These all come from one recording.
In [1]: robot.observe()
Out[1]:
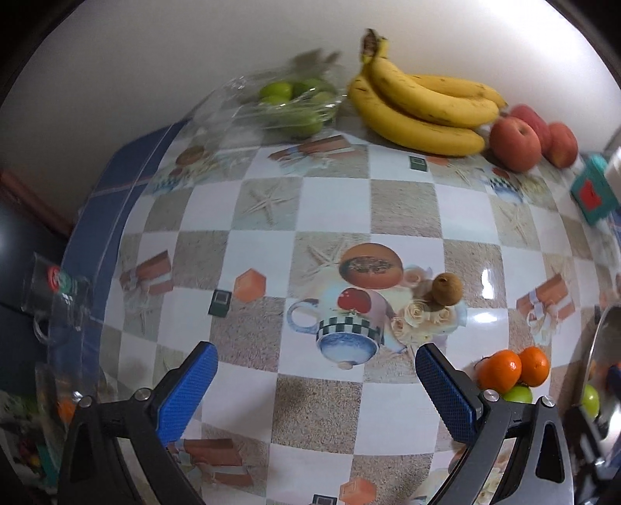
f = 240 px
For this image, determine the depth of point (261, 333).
Roughly 18.8 centimeters

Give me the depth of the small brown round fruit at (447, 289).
Roughly 15.8 centimeters

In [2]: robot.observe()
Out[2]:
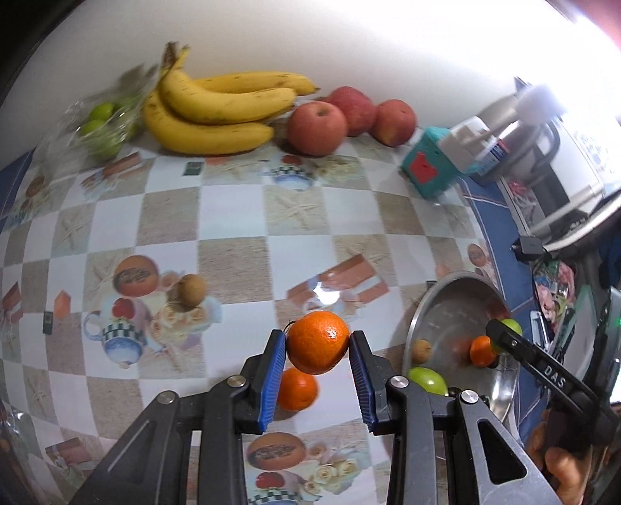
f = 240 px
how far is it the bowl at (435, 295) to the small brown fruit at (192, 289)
Roughly 22.8 centimeters

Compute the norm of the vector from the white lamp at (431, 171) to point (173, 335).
Roughly 35.6 centimeters

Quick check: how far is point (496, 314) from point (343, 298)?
Roughly 24.0 centimeters

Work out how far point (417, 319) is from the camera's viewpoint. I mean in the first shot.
Roughly 17.4 centimeters

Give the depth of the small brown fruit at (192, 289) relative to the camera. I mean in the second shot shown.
Roughly 17.0 centimeters

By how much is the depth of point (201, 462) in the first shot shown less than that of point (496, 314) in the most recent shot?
11.5 centimeters

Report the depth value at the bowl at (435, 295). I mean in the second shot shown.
Roughly 22.5 centimeters

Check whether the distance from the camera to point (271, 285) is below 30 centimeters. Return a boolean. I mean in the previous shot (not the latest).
True

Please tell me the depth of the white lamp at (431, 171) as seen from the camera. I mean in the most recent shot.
Roughly 27.8 centimeters

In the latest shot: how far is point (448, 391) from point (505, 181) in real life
Roughly 60.2 centimeters

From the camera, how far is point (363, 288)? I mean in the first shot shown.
Roughly 18.8 centimeters

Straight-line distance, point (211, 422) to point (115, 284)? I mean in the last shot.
Roughly 19.3 centimeters

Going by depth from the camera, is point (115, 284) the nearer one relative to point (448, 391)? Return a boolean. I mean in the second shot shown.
True

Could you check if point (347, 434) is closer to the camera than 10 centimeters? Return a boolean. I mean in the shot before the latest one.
False

